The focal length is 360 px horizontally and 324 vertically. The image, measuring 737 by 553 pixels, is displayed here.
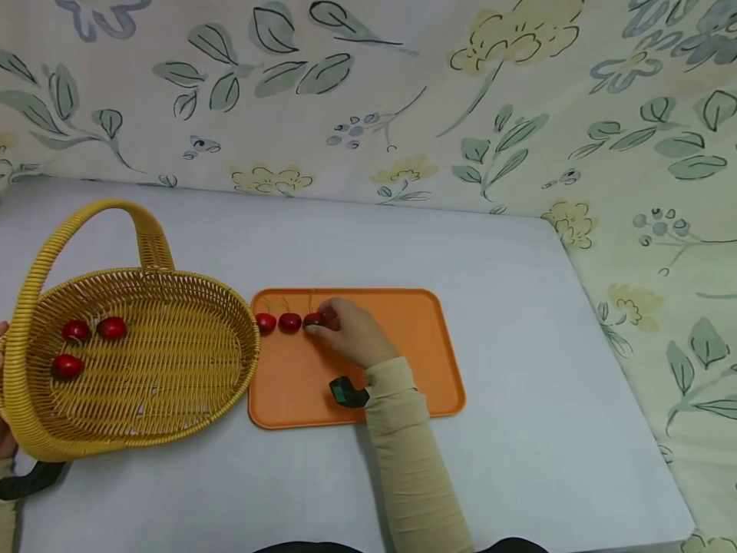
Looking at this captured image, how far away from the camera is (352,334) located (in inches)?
17.62

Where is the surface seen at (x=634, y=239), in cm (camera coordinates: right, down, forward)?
(43.5, -6.7, 64.0)

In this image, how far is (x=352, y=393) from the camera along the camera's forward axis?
43.5 cm

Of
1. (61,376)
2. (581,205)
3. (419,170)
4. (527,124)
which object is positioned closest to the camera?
(61,376)

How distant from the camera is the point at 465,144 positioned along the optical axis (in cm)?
57.0

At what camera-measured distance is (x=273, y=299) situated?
1.718 ft

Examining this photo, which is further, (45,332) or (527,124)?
(527,124)

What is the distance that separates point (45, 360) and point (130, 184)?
0.347 meters

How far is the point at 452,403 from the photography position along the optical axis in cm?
51.9

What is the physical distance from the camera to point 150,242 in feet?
1.281

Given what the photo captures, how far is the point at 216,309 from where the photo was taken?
1.598ft

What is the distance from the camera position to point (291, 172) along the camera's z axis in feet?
1.892

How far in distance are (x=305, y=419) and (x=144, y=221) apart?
32.8 centimetres

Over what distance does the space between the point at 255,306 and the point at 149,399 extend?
18.6cm

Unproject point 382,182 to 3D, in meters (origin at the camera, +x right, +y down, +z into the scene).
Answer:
(0.023, -0.183, 0.639)

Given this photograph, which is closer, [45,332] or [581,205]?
[45,332]

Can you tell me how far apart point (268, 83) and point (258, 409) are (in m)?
0.440

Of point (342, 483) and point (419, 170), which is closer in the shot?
point (342, 483)

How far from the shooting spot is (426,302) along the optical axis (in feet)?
1.948

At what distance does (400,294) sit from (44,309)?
0.479 meters

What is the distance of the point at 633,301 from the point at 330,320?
1.590ft

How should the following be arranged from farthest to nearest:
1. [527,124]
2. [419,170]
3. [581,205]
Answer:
[581,205] > [419,170] > [527,124]

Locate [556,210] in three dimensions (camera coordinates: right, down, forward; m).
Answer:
(0.389, -0.153, 0.793)
